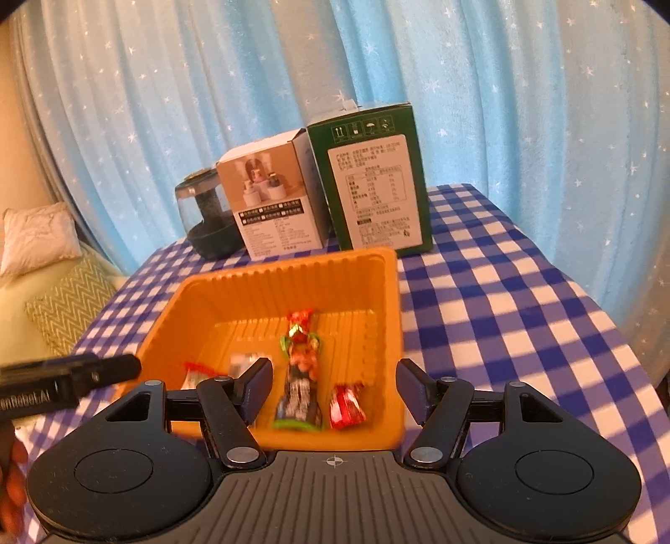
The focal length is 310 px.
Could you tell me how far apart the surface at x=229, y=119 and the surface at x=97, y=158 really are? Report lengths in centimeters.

72.2

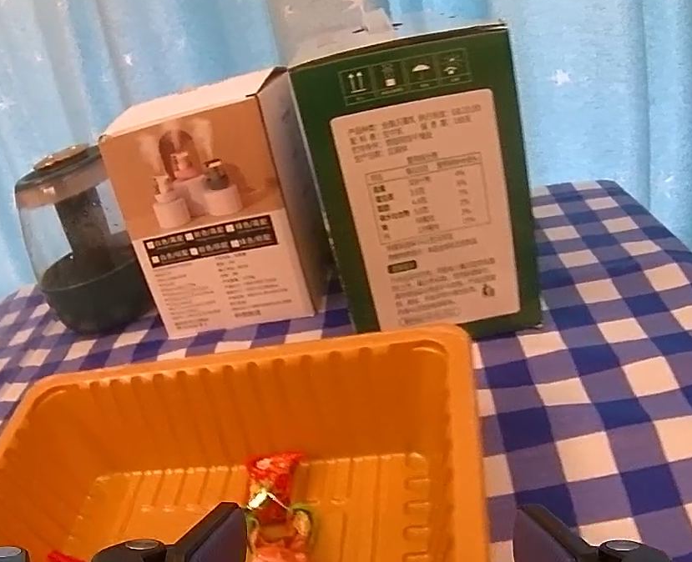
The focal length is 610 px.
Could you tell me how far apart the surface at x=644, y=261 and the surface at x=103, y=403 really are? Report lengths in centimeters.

41.0

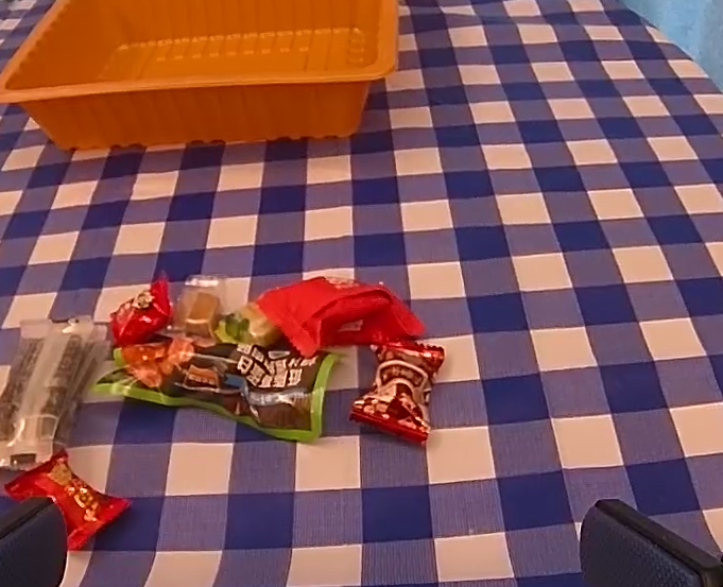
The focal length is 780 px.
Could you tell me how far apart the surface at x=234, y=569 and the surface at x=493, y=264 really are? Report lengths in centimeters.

21.5

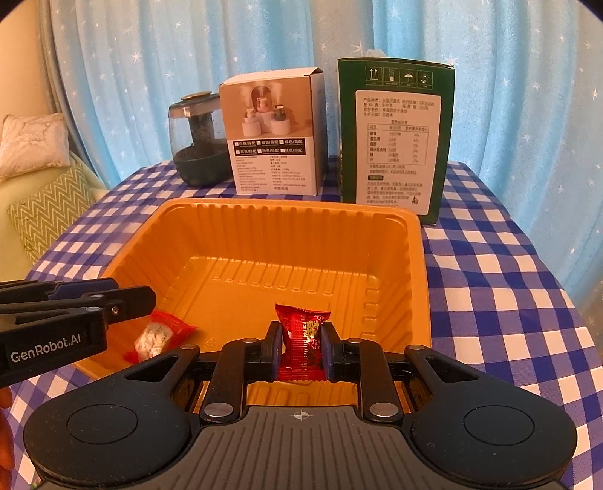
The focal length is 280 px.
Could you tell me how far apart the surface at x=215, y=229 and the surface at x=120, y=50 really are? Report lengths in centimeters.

93.1

